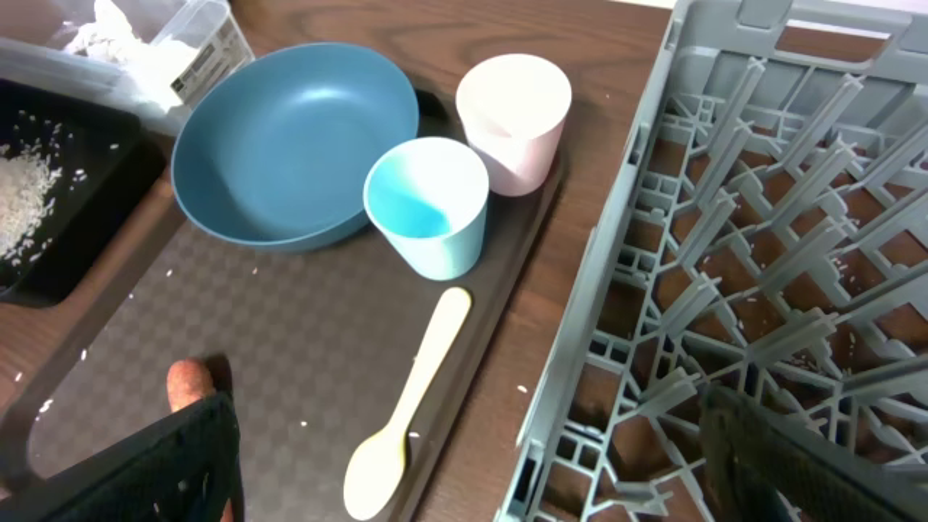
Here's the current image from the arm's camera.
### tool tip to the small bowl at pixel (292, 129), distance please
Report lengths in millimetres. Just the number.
396

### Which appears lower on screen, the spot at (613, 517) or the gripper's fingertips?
the spot at (613, 517)

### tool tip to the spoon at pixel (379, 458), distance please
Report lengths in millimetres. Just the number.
224

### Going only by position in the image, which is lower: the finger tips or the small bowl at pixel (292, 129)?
the finger tips

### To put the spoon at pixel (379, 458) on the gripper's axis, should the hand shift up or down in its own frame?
down

